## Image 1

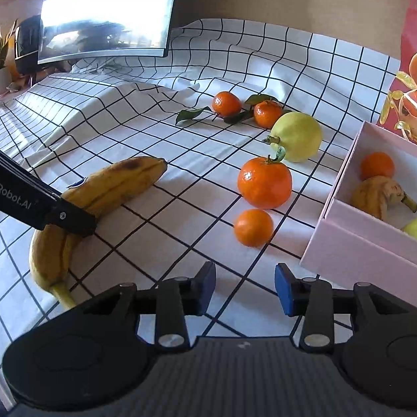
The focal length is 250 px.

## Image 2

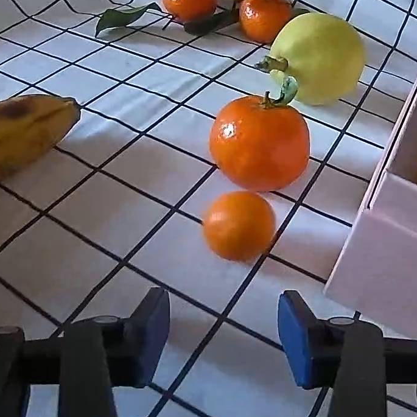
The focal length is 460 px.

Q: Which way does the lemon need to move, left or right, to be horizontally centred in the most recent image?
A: left
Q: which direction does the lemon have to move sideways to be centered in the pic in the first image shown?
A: left
